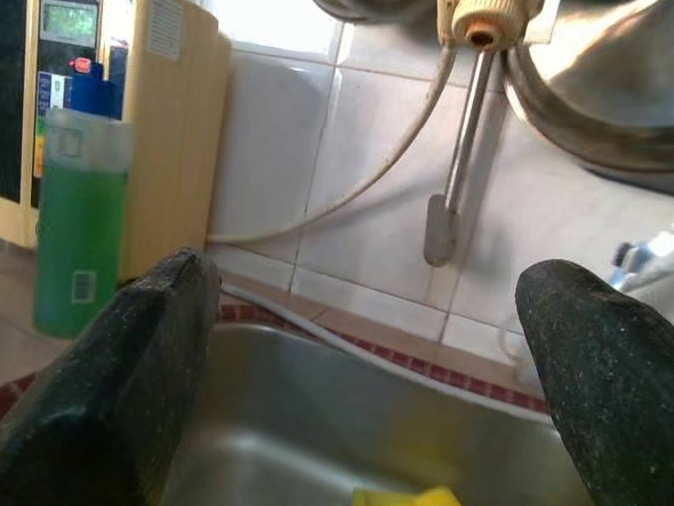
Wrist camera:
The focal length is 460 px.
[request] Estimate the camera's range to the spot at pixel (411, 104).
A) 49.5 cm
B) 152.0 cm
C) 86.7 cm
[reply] A
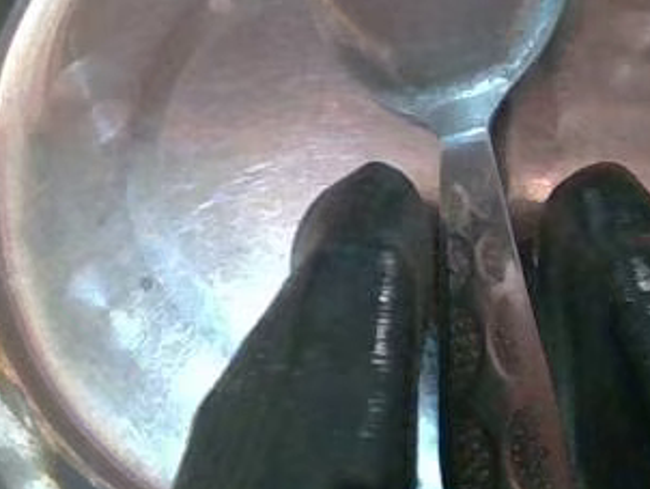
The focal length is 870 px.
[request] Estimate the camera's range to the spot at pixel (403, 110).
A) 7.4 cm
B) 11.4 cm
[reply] B
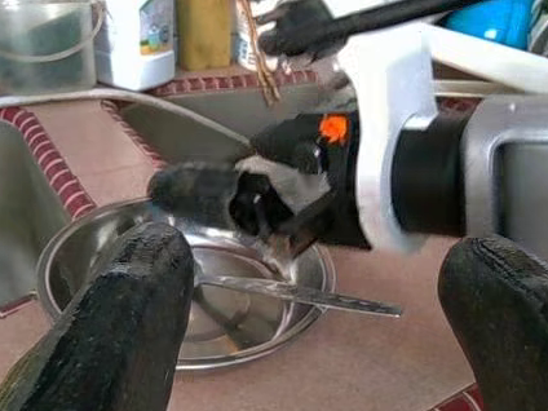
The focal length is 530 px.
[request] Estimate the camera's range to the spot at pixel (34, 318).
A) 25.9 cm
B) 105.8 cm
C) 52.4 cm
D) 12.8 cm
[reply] A
